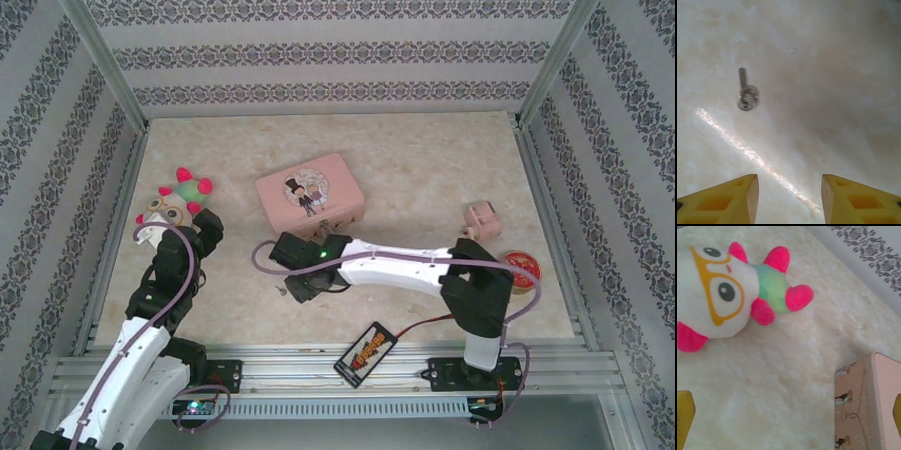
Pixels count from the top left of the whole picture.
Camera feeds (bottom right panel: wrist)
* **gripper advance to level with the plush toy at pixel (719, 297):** 14 cm
